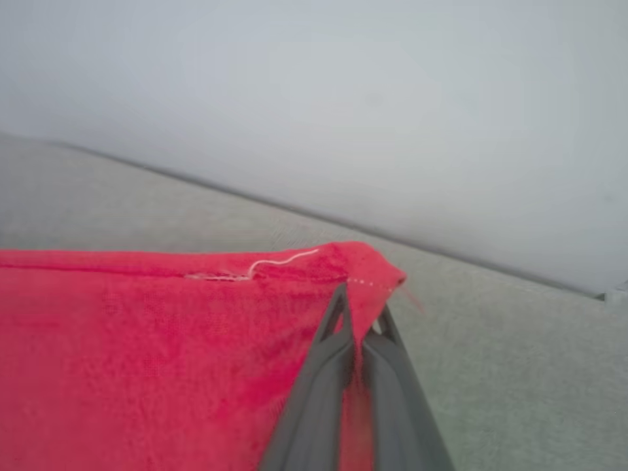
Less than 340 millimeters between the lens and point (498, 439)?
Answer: Yes.
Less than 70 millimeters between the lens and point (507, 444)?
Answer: No.
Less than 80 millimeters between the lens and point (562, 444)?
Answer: No.
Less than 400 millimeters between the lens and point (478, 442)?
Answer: Yes.
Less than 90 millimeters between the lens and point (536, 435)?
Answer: No.
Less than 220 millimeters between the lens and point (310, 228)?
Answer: No.
